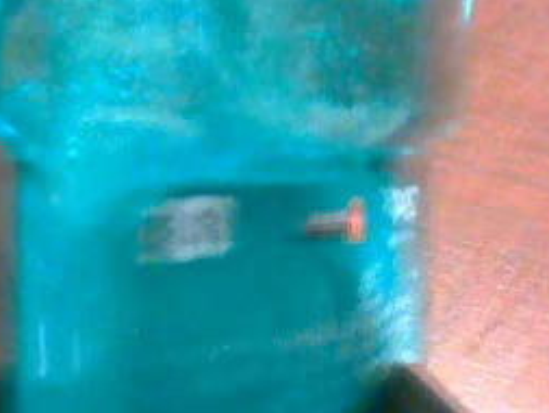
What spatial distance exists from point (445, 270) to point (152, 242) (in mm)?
76

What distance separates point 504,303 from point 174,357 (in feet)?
0.272

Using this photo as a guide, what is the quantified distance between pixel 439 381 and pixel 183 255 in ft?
0.259

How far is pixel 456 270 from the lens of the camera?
135 millimetres

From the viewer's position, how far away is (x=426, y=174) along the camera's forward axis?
0.435 ft

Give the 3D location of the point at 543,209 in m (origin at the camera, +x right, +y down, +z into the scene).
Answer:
(0.049, 0.000, 0.137)

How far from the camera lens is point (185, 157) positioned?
7.5 centimetres

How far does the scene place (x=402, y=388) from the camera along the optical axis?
0.287 ft

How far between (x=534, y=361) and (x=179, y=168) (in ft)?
0.304

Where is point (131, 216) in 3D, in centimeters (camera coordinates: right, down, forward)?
(-1.5, 0.1, 7.2)

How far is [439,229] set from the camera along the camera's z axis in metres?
0.134

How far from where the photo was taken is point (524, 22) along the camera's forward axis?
0.435 feet

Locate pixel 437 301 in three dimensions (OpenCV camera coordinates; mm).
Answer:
(29, 17, 135)

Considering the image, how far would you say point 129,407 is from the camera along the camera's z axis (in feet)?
0.233

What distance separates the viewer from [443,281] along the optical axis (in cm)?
13.5

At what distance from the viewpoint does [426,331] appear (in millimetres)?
135

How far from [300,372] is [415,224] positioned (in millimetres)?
60
